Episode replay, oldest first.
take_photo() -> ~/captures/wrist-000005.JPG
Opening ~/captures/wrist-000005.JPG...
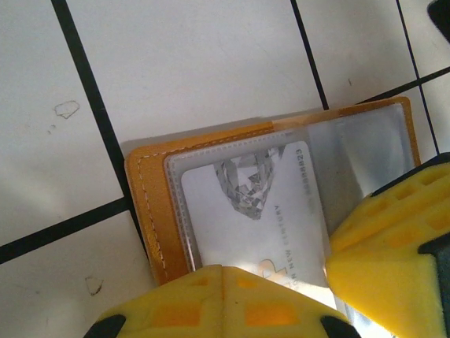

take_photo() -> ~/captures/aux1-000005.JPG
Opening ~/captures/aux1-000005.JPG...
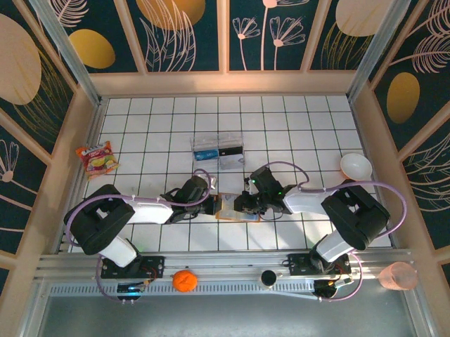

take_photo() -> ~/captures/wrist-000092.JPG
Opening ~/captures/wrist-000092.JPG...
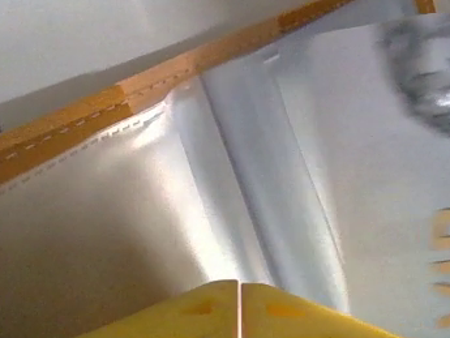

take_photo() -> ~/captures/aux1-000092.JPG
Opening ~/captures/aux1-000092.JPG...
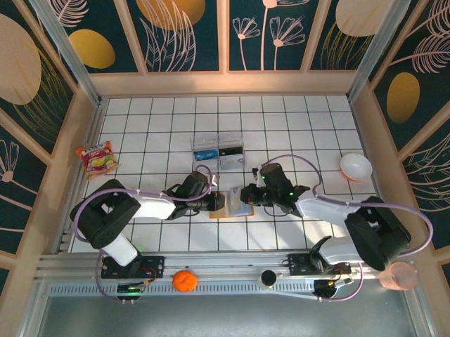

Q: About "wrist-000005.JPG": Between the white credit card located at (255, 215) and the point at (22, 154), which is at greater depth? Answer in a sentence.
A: The white credit card located at (255, 215), it's more distant.
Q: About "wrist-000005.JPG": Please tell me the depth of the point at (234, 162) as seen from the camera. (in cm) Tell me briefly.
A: 10.4 centimetres.
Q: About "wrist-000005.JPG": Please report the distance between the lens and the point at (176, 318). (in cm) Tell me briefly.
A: 7.3 centimetres from the camera.
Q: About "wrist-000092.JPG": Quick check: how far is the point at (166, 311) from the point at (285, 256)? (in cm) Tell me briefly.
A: approx 3.6 centimetres
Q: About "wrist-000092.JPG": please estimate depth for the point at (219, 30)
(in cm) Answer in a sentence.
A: It's 10.8 centimetres away.
